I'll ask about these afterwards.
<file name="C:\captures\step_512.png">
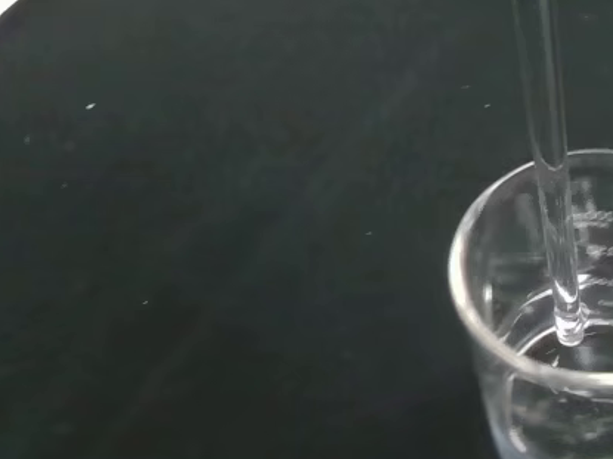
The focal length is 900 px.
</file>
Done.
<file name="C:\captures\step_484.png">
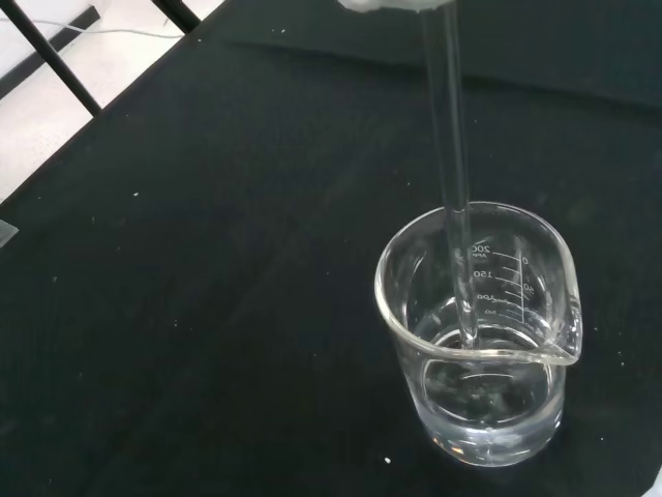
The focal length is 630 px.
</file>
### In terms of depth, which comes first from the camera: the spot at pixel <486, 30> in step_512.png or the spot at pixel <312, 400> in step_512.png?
the spot at pixel <312, 400> in step_512.png

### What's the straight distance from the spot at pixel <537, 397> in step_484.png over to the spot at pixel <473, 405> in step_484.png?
1.0 inches

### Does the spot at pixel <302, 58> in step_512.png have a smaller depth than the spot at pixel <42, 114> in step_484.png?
yep

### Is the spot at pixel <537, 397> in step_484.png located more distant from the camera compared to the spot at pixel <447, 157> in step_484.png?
nope

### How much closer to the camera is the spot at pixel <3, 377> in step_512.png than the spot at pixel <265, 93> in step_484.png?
4.7 inches

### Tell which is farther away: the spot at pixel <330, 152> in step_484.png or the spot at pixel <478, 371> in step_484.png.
the spot at pixel <330, 152> in step_484.png

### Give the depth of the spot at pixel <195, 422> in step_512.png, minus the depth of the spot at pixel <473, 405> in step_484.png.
4.0 inches

